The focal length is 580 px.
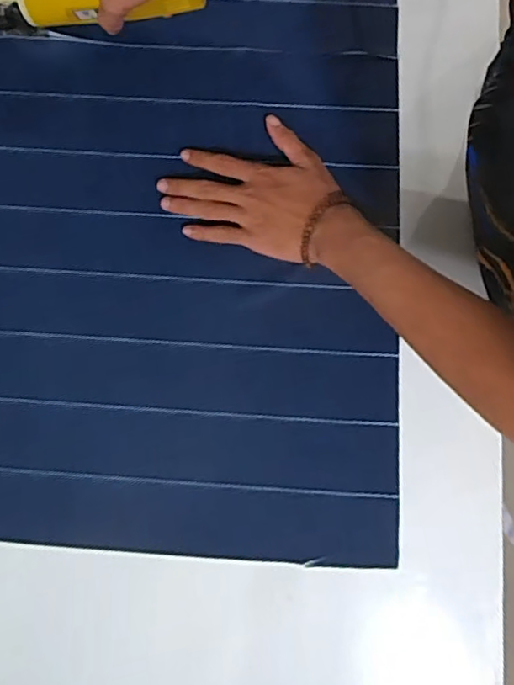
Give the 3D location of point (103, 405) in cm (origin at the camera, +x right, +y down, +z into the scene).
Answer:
(-14.2, 4.8, 56.1)

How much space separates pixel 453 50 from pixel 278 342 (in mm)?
362

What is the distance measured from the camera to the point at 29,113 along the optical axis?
0.546 meters

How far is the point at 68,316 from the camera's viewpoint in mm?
558

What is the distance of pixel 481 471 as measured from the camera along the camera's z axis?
1.079m

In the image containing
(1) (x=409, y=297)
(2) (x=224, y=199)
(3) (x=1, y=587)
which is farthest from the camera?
(3) (x=1, y=587)

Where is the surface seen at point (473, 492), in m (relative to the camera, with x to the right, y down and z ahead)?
(0.363, 0.230, 1.084)

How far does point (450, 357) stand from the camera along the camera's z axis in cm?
43.2

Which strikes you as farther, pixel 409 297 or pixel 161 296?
pixel 161 296

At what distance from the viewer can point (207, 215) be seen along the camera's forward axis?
0.542m

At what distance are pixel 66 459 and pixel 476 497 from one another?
764 mm

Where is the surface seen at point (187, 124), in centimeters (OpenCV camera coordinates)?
(-7.1, -22.1, 54.8)

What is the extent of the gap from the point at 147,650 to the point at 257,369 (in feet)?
2.363

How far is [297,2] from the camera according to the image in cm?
53.6

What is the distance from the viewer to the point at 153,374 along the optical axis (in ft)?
1.849

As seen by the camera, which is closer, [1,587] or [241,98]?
[241,98]

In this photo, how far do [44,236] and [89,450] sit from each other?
0.661ft

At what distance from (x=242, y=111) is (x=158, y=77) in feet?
0.310

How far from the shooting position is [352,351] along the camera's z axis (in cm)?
56.2

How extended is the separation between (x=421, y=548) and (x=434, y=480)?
0.377 ft

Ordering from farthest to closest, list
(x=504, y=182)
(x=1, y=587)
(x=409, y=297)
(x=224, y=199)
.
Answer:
1. (x=1, y=587)
2. (x=224, y=199)
3. (x=409, y=297)
4. (x=504, y=182)

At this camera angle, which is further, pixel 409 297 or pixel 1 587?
pixel 1 587

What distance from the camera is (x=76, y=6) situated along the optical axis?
464 mm
